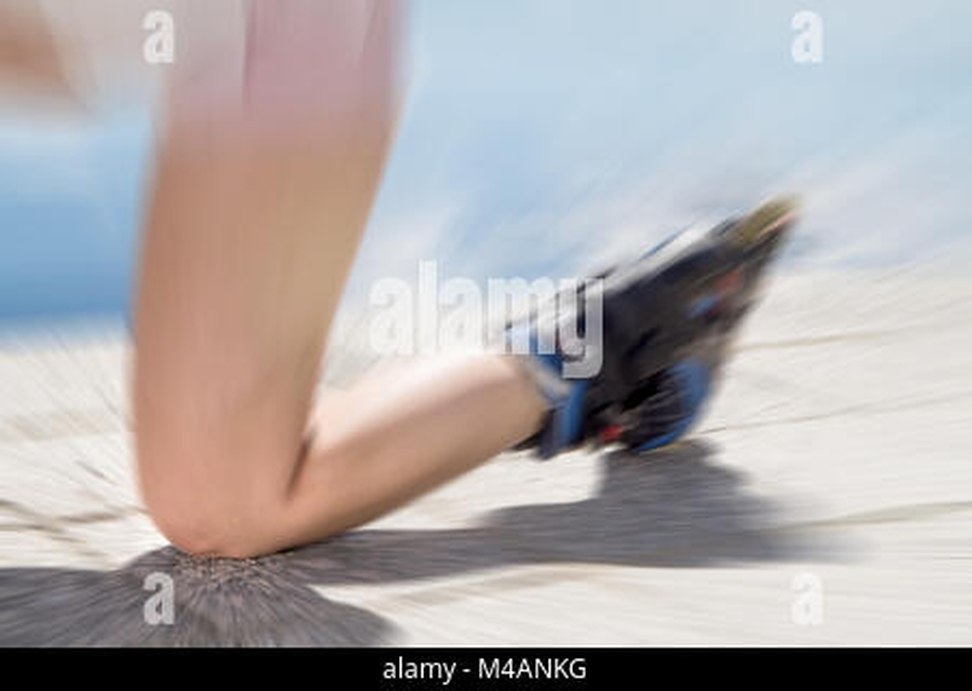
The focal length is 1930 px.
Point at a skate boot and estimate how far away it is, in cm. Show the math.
Location: (649, 335)
Endpoints: (521, 445), (793, 206)
Size in the image = sqrt((793 - 521)**2 + (445 - 206)**2) = 362 px
Actual size ~ 29.0 cm
Depth = focal length * actual size / size in the image = 1930 * 29.0 / 362 = 154.6 cm
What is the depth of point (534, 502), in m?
1.474
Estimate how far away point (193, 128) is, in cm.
128.8
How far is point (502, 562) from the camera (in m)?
1.341
